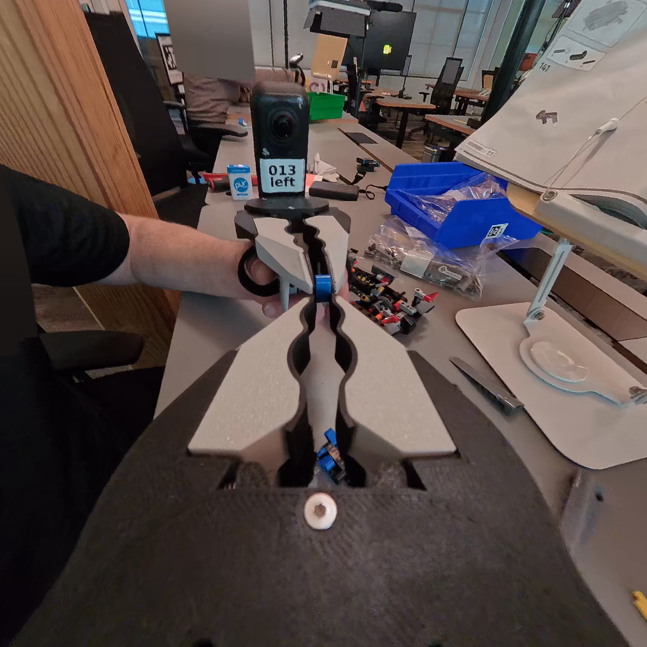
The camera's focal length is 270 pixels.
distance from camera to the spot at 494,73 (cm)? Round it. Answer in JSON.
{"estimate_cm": 451}
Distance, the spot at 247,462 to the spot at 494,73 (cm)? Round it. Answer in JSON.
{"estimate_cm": 675}
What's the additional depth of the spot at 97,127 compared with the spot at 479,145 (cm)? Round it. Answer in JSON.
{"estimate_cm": 11}
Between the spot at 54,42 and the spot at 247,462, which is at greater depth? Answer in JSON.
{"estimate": "spot at 54,42"}
